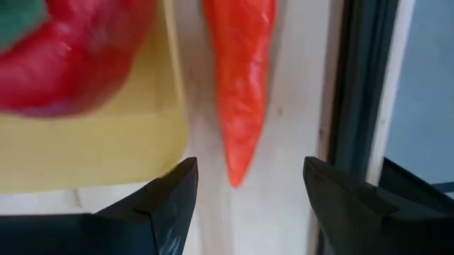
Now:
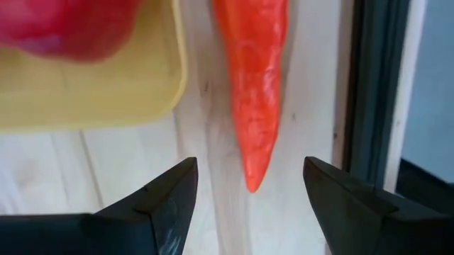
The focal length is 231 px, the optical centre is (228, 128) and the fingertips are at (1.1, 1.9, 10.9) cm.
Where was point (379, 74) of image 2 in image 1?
[366, 70]
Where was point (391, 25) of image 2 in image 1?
[380, 23]
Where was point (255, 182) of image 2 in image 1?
[238, 176]
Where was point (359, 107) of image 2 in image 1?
[345, 103]
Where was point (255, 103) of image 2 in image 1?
[240, 95]
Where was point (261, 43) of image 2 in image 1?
[248, 31]
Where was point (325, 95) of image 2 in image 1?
[312, 91]
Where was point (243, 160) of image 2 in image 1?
[227, 154]
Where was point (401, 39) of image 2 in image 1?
[389, 37]
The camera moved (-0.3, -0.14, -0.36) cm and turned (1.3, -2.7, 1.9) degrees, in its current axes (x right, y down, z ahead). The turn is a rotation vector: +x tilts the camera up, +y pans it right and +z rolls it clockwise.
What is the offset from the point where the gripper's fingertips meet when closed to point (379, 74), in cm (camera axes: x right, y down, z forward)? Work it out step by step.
In image 1: (366, 70)
Lens distortion: small
Corrected for the turn = (366, 70) rotated by (-1.3, 2.7, -1.9) degrees = (378, 69)
Disparity in y = 69 - 74 = -5 px, too small to triangulate
Depth ≈ 13.8 cm
Right of the camera = (x - centre x) · depth / focal length = (379 - 228) · 13.8 / 231 = 9.0 cm
Down from the camera = (y - centre y) · depth / focal length = (74 - 128) · 13.8 / 231 = -3.2 cm
Offset = (right, down, depth) - fingertips = (9.0, -3.2, 13.8) - (1.1, 1.9, 10.9) = (7.9, -5.1, 2.9) cm
Would closing now pinch that exact spot? no
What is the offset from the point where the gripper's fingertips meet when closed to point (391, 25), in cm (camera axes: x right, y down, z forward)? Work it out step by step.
In image 1: (380, 23)
Lens distortion: small
Corrected for the turn = (380, 23) rotated by (-1.3, 2.7, -1.9) degrees = (391, 21)
Disparity in y = 21 - 25 = -4 px, too small to triangulate
Depth ≈ 13.0 cm
Right of the camera ≈ 9.4 cm
Down from the camera ≈ -5.9 cm
Offset = (right, down, depth) - fingertips = (9.4, -5.9, 13.0) - (1.1, 1.9, 10.9) = (8.3, -7.8, 2.1) cm
Would closing now pinch that exact spot? no
